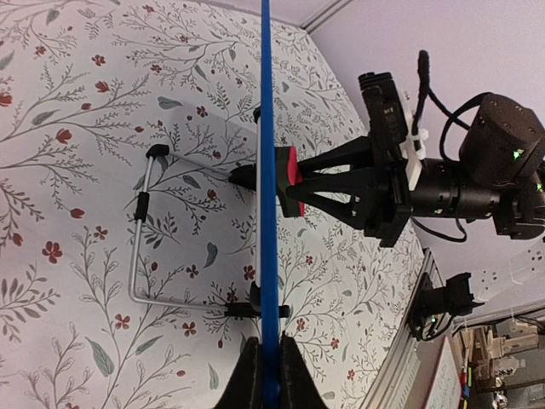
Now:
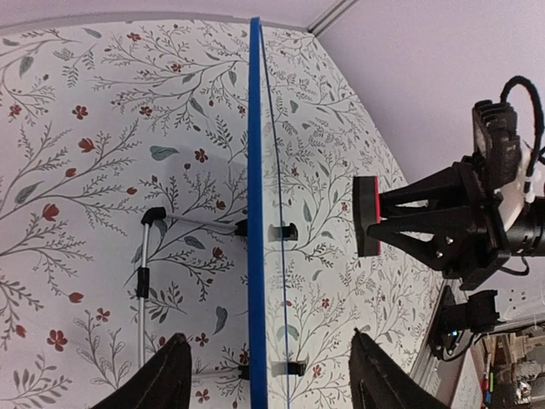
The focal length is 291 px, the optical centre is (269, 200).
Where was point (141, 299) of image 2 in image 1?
[139, 222]
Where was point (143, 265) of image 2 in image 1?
[144, 191]
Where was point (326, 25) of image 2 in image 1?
[318, 25]
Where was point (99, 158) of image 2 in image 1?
[112, 98]
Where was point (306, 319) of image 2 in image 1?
[291, 271]
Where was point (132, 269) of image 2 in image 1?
[133, 195]
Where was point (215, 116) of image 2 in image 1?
[216, 82]
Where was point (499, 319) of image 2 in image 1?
[474, 300]
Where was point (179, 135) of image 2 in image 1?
[183, 92]
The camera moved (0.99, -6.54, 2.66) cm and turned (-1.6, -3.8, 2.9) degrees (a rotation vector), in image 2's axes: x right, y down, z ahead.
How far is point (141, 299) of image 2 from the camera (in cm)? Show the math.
Same point in image 1: (139, 222)
Lens distortion: too large to triangulate
Depth ≈ 22.1 cm
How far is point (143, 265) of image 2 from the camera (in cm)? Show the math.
Same point in image 1: (144, 191)
Lens distortion: too large to triangulate
Depth ≈ 23.0 cm
